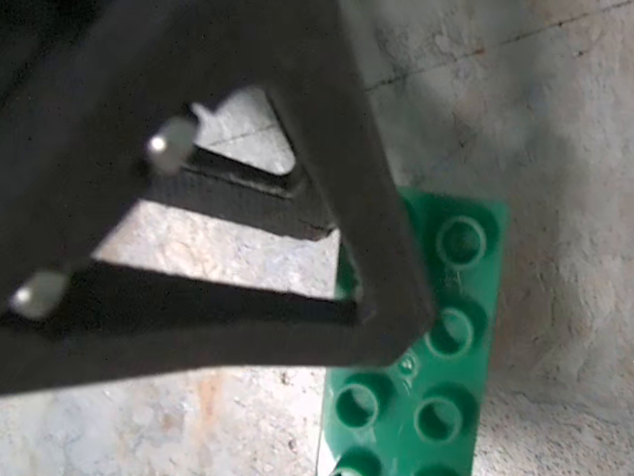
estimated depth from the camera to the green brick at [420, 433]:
4.8 in
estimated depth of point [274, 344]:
4.0 in
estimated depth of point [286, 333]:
4.0 in
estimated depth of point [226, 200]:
5.4 in
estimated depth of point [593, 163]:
5.9 in
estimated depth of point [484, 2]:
6.1 in
